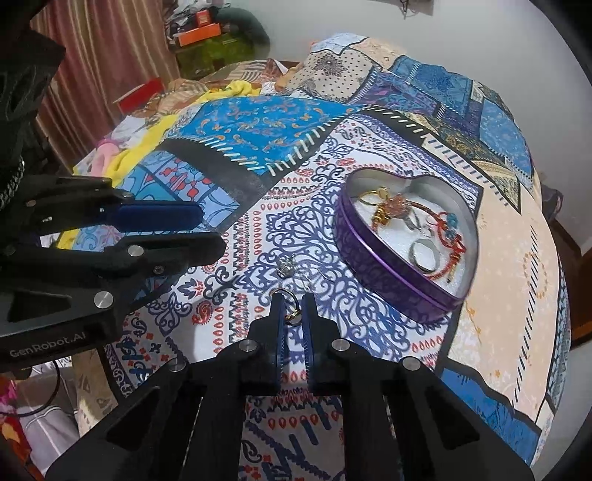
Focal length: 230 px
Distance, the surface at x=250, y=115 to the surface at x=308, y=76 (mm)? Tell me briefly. 375mm or so.
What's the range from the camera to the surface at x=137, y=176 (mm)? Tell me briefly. About 182mm.
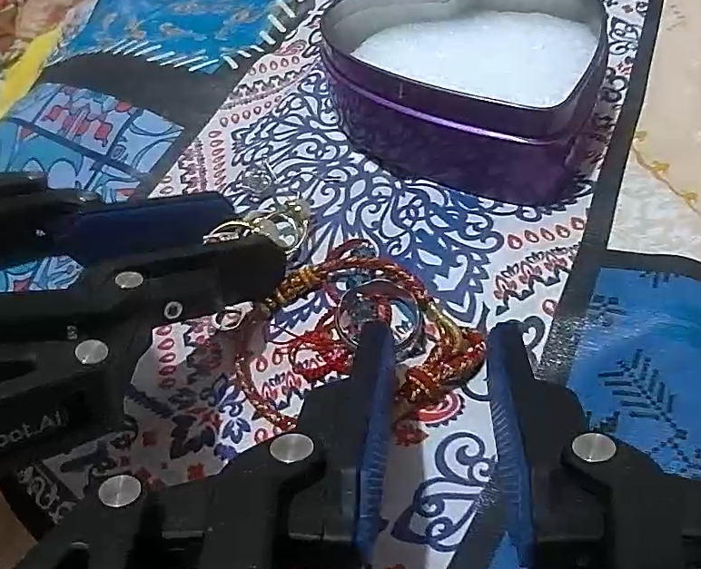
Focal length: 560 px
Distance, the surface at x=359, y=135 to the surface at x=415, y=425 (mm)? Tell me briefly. 99mm or so.
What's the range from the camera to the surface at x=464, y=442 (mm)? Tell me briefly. About 115mm.
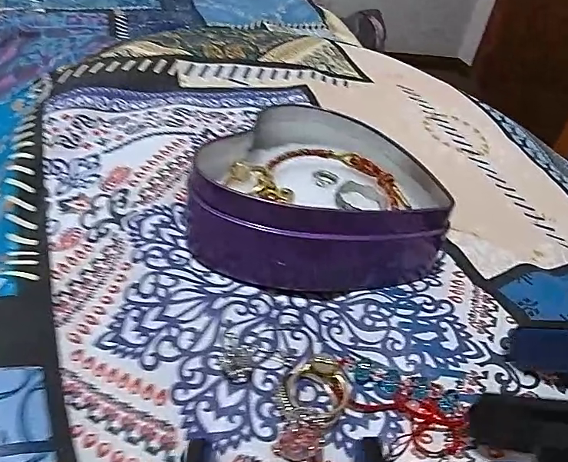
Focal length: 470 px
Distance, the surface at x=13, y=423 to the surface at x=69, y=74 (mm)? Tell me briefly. 218mm or so.
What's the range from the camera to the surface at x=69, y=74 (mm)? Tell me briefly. About 260mm.
